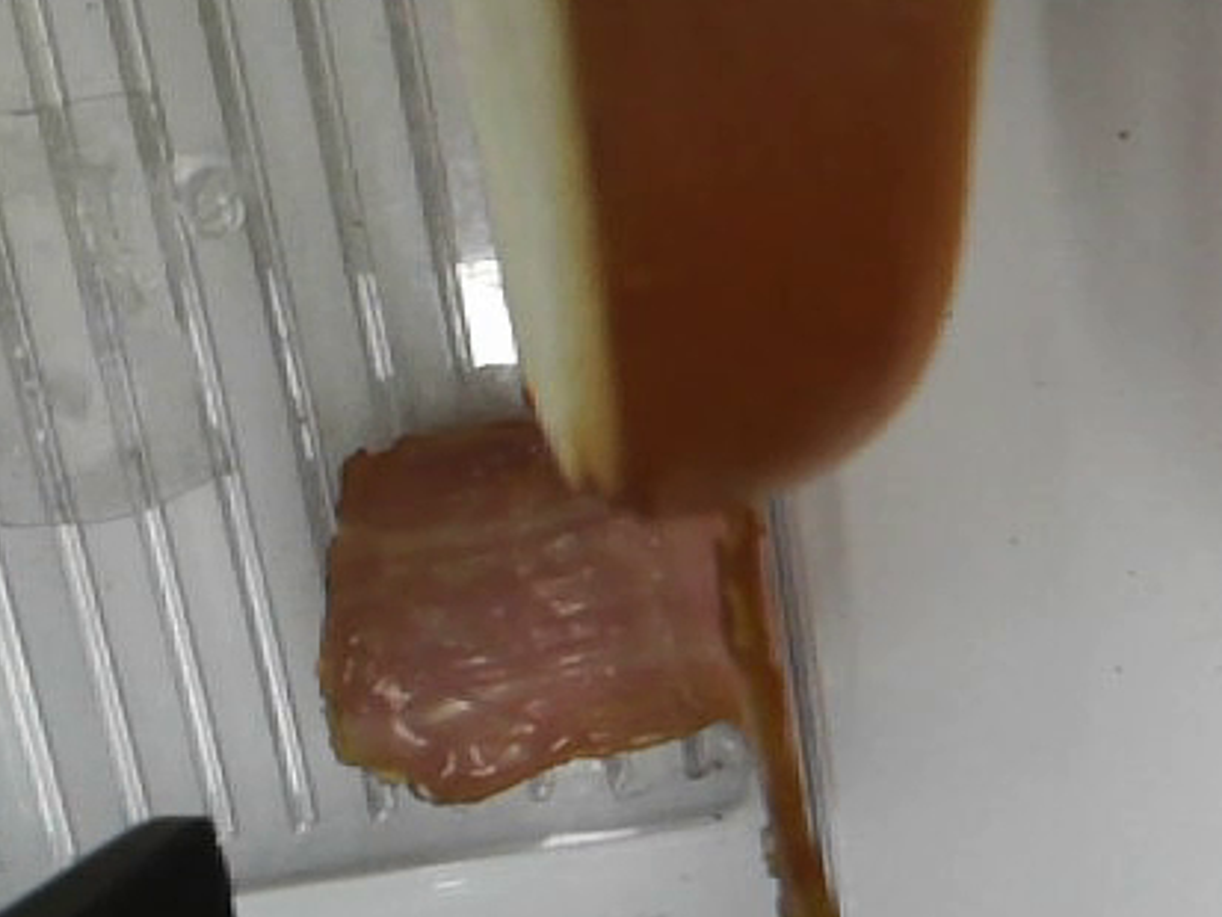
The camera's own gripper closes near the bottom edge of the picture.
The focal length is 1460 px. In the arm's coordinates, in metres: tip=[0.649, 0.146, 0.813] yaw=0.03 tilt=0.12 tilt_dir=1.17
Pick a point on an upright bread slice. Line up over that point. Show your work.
Upright bread slice: at (738, 152)
Where the gripper would land: (755, 681)
Error right in the image ≈ -0.007 m
Error up in the image ≈ 0.061 m
Image right, in the arm's axes = (cos(yaw), sin(yaw)) = (cos(0.03), sin(0.03)) = (1.000, 0.030)
Image up, in the arm's axes = (-sin(yaw), cos(yaw)) = (-0.030, 1.000)
Move = error right · image right + error up · image up = -0.007 · (1.000, 0.030) + 0.061 · (-0.030, 1.000) = (-0.009, 0.061) m
Goal = tip + move = (0.649, 0.146) + (-0.009, 0.061) = (0.640, 0.207) m
Distance to move = √((-0.009)² + 0.061²) = 0.062 m
Lined up already (within 0.02 m)? 0.062 ≥ 0.02, so no
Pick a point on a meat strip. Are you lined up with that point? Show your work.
Meat strip: at (531, 640)
Where the gripper would land: (755, 681)
Error right in the image ≈ -0.028 m
Error up in the image ≈ 0.002 m
Image right, in the arm's axes = (cos(yaw), sin(yaw)) = (cos(0.03), sin(0.03)) = (1.000, 0.030)
Image up, in the arm's axes = (-sin(yaw), cos(yaw)) = (-0.030, 1.000)
Move = error right · image right + error up · image up = -0.028 · (1.000, 0.030) + 0.002 · (-0.030, 1.000) = (-0.028, 0.001) m
Goal = tip + move = (0.649, 0.146) + (-0.028, 0.001) = (0.621, 0.147) m
Distance to move = √((-0.028)² + 0.001²) = 0.028 m
Lined up (within 0.02 m)? 0.028 ≥ 0.02, so no
